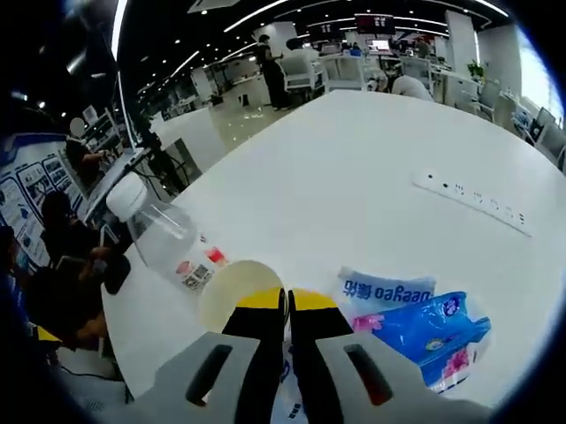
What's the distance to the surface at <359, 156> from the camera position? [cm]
That's 33.6 cm.

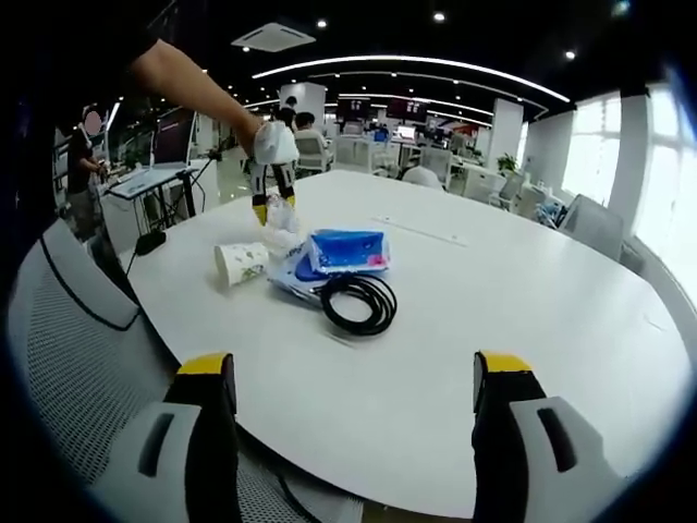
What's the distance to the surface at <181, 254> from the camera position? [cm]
That's 41.1 cm.

